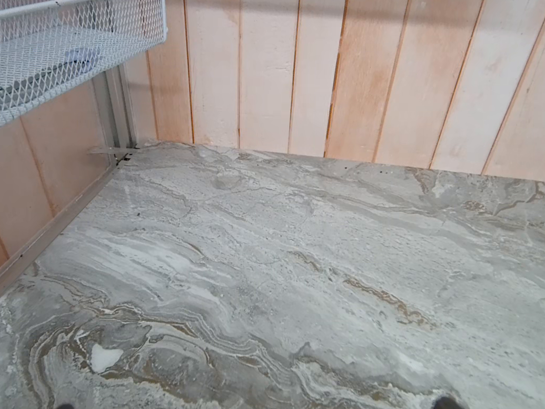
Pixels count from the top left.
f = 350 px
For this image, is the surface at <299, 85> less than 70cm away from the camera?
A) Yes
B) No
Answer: A
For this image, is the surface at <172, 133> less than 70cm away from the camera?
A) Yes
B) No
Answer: A
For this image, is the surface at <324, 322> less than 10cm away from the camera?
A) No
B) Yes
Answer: A
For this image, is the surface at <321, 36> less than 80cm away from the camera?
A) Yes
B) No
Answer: A
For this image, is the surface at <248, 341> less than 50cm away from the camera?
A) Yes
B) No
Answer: A
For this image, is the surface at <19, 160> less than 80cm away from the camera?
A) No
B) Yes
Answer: B
